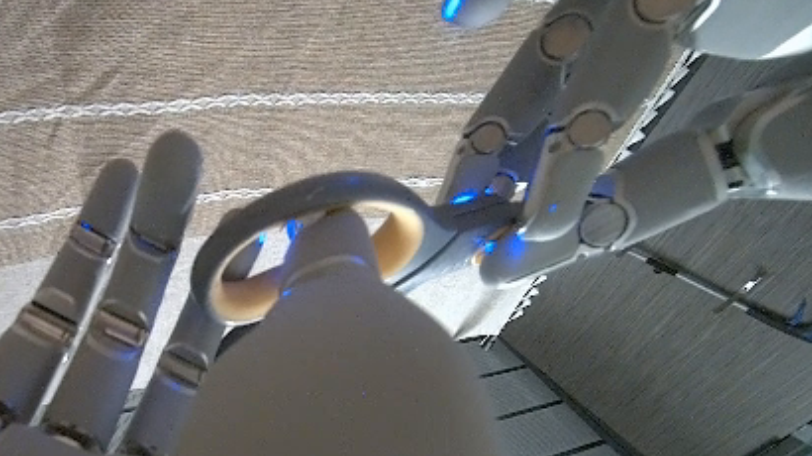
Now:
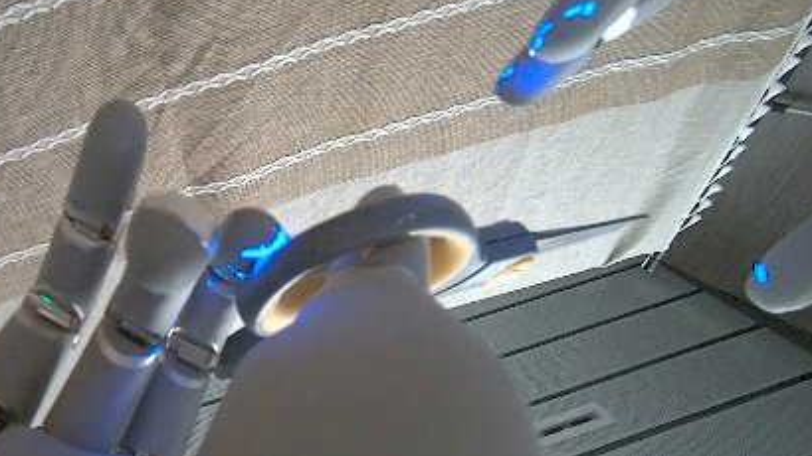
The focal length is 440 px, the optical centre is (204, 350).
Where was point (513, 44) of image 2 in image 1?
[394, 144]
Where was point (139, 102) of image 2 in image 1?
[35, 110]
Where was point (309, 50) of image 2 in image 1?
[215, 102]
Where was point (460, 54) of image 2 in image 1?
[348, 139]
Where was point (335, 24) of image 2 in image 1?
[241, 85]
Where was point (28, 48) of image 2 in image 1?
out of view
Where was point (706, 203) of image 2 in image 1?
[527, 301]
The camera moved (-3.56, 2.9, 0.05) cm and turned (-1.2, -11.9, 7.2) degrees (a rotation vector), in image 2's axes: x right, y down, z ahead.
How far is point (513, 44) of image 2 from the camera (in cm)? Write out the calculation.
Same point in image 1: (394, 144)
Lens distortion: small, but non-square pixels can throw off triangulation
Depth by eye ≈ 53.9 cm
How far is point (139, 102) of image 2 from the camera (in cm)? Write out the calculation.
Same point in image 1: (35, 110)
Lens distortion: small, but non-square pixels can throw off triangulation
Depth by eye ≈ 48.9 cm
